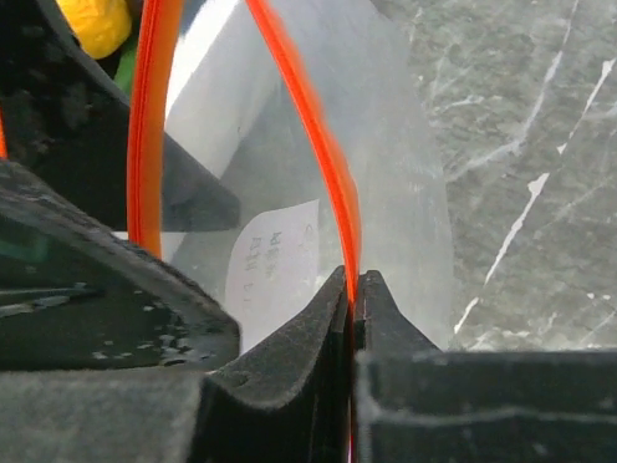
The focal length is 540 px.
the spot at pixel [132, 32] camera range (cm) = 39.7
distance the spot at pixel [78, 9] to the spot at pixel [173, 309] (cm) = 31.0
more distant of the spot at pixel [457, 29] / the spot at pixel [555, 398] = spot at pixel [457, 29]
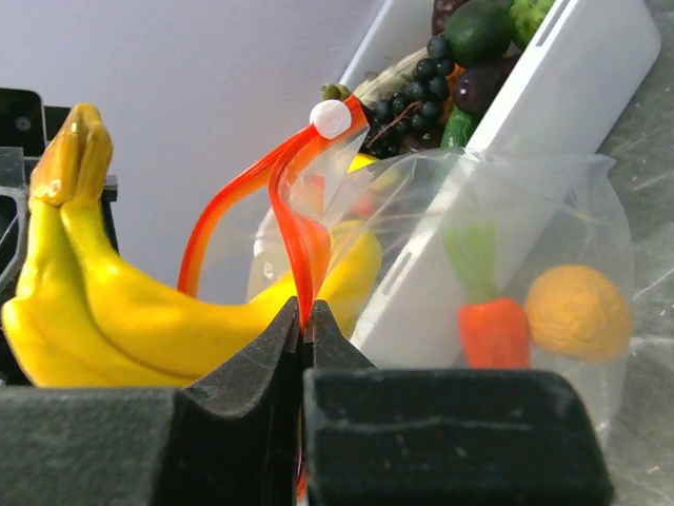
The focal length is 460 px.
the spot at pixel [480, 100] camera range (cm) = 37.8
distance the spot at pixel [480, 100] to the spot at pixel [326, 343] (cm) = 33.3
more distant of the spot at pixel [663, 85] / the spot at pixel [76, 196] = spot at pixel [663, 85]
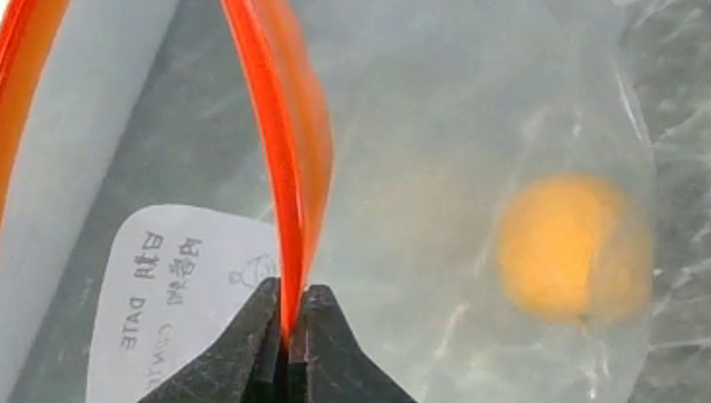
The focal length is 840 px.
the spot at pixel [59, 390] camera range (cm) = 47.8
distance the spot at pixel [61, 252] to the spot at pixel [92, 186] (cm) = 4.3
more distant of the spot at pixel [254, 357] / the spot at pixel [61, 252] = spot at pixel [61, 252]
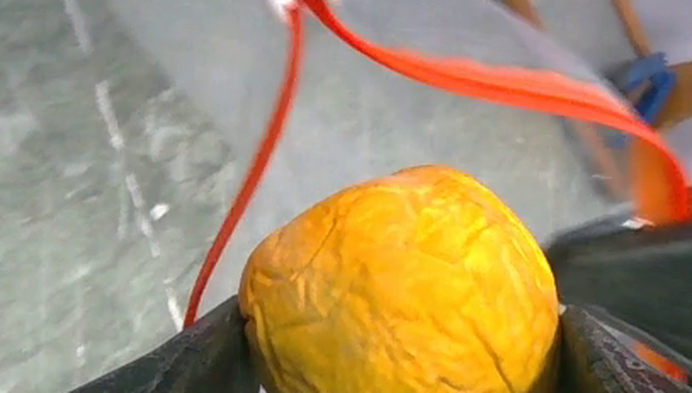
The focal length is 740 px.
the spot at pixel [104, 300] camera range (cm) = 34.2
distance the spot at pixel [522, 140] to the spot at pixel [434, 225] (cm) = 50.3
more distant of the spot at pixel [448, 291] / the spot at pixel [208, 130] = spot at pixel [208, 130]
